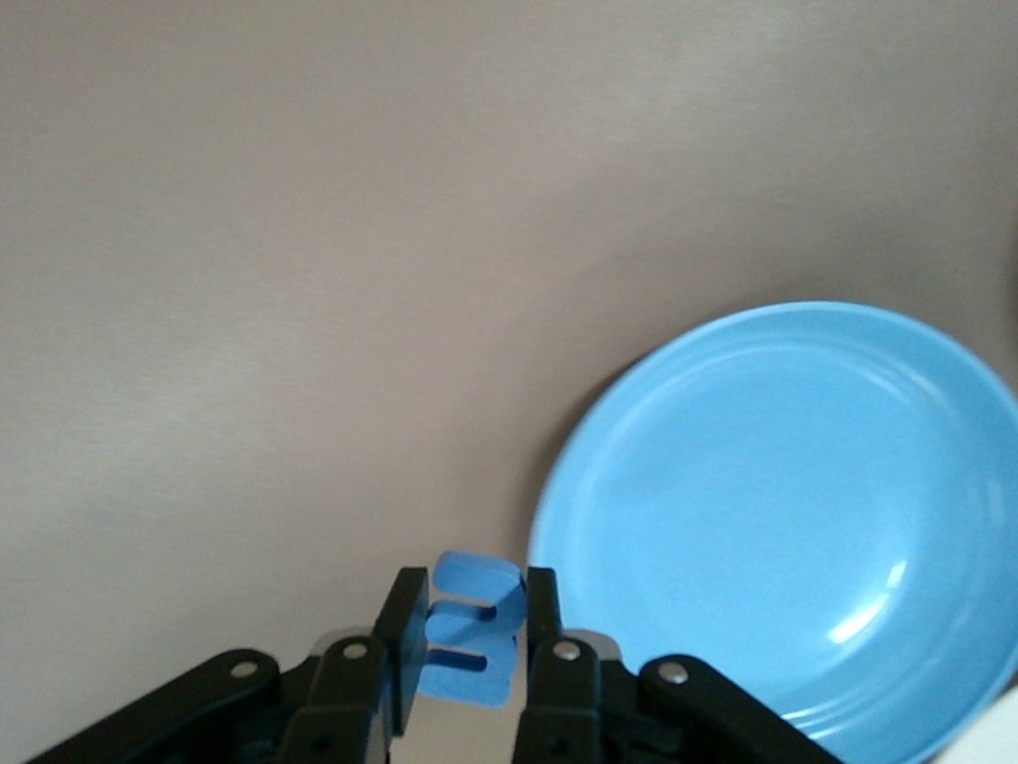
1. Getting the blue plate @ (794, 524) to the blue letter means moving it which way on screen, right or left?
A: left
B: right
A
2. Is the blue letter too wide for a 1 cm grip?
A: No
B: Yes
B
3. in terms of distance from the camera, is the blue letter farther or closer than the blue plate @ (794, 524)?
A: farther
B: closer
B
